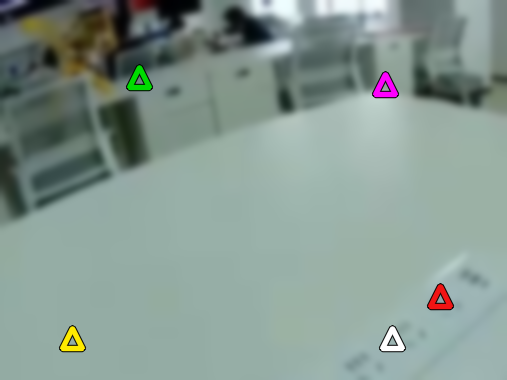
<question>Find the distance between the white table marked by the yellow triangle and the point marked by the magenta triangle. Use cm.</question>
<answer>280.9 cm.</answer>
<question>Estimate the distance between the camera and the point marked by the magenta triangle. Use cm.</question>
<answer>277.0 cm.</answer>
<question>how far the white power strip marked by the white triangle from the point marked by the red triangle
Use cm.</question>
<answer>5.9 cm.</answer>
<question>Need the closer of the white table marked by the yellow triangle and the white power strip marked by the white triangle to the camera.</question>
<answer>The white power strip.</answer>
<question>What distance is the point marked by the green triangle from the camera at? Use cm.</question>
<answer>276.6 cm.</answer>
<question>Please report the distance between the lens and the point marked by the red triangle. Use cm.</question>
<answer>29.2 cm.</answer>
